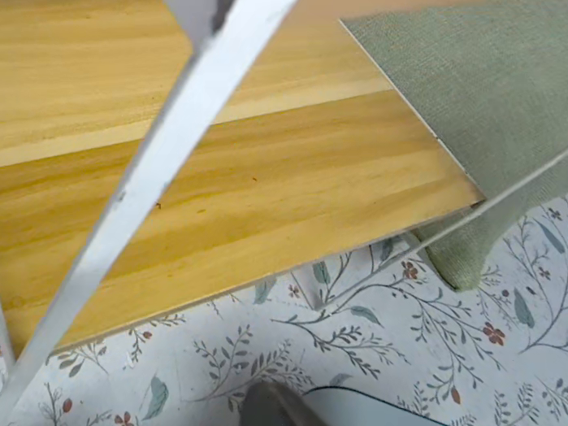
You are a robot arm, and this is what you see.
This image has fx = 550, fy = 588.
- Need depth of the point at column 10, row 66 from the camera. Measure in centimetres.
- 24.3 centimetres
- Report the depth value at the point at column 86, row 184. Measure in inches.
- 9.4 inches
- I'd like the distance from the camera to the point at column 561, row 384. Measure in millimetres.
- 596 millimetres
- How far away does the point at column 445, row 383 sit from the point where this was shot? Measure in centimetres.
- 52.8 centimetres
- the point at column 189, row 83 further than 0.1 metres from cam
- no
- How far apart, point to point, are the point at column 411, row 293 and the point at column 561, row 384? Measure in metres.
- 0.131 metres
